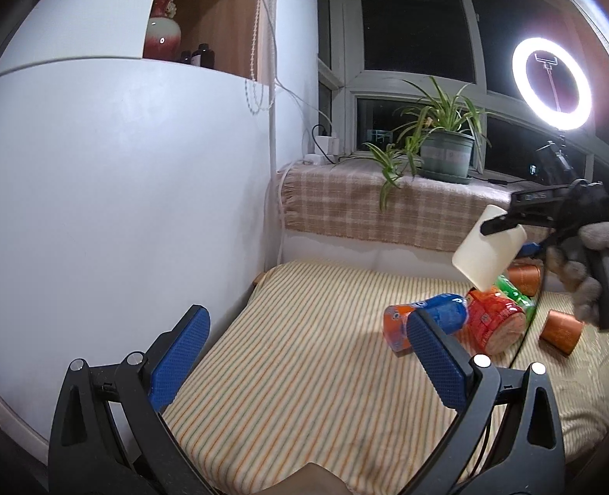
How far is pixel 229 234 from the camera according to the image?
1.331ft

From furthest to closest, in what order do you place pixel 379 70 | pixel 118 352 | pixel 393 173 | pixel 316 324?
pixel 379 70
pixel 393 173
pixel 316 324
pixel 118 352

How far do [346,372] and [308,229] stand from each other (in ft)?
1.068

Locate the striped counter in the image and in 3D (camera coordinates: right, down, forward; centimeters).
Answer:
[305, 368], at (0.1, 15.3, 27.5)

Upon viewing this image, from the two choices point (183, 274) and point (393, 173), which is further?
point (393, 173)

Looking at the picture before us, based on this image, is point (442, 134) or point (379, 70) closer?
point (442, 134)

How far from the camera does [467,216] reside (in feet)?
1.263

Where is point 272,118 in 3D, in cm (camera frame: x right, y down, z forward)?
(-6.9, -27.2, 45.2)

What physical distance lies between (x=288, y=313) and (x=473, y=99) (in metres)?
1.214

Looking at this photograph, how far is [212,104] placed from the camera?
11.59 inches

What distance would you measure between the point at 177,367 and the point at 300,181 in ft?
1.483

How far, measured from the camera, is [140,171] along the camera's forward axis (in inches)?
8.57

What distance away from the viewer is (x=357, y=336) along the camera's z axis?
1.063 feet

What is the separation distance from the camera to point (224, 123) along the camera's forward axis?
1.090ft

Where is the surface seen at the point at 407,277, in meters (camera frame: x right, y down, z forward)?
(0.217, 0.063, 0.468)

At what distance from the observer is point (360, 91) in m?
0.953

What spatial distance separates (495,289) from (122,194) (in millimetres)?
510

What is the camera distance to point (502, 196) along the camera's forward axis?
35.8cm
